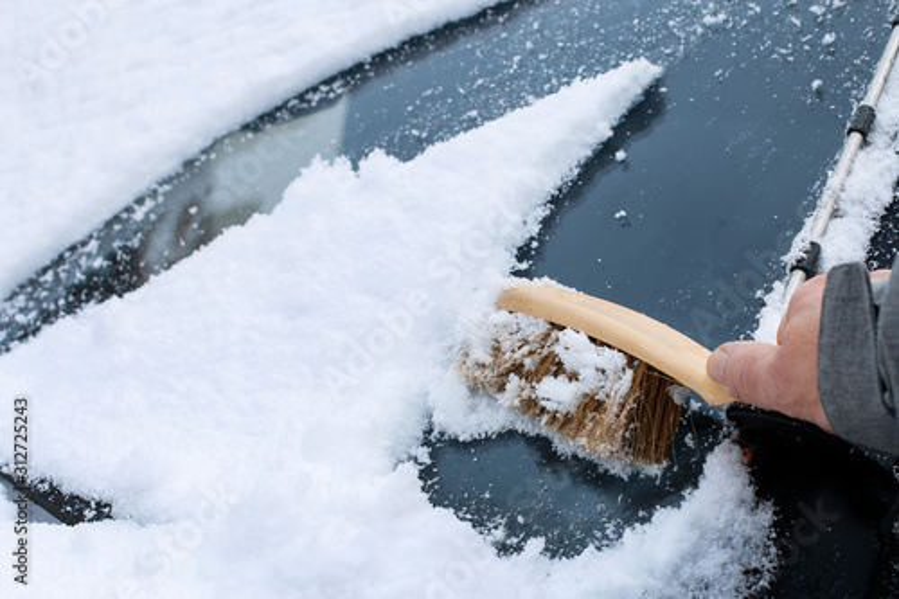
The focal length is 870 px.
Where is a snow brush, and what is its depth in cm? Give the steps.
Position in the image: (590, 369)
Endpoints: (471, 337), (730, 402)
Size in pixels = √((730 − 471)² + (402 − 337)²) = 267 px
Physical size ≈ 15.8 cm
Distance from the camera = focal length × physical size ÷ size in pixels = 870 × 15.8 ÷ 267 = 51.5 cm
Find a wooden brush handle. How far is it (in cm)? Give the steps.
Position in the image: (621, 333)
Endpoints: (509, 288), (732, 398)
Size in pixels = √((732 − 509)² + (398 − 288)²) = 249 px
Physical size ≈ 14.2 cm
Distance from the camera = focal length × physical size ÷ size in pixels = 870 × 14.2 ÷ 249 = 49.6 cm
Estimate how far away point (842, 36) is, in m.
0.60
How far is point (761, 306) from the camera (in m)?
0.52
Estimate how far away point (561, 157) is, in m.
0.61
